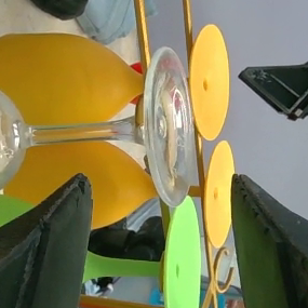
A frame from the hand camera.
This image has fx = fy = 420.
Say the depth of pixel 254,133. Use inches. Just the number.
38.2
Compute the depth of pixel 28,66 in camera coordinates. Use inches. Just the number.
11.7
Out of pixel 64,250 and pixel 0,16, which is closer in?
pixel 64,250
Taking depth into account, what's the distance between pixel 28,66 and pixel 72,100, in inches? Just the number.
1.6
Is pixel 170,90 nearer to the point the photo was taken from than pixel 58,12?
Yes.
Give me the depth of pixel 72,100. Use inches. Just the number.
11.6
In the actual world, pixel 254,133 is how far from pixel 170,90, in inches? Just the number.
32.3
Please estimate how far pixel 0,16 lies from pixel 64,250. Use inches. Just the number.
20.8
